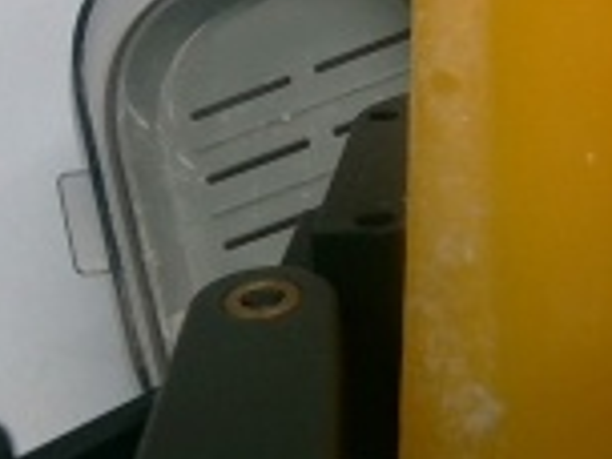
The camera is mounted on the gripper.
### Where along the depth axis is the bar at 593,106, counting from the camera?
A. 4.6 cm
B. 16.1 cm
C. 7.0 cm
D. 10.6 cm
C

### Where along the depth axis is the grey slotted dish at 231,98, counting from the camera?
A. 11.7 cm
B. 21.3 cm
B

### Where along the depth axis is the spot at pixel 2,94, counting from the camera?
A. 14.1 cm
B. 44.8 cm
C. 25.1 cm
C

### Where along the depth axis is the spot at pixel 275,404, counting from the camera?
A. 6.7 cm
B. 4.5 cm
A

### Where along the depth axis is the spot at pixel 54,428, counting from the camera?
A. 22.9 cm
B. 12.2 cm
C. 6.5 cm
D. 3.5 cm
A

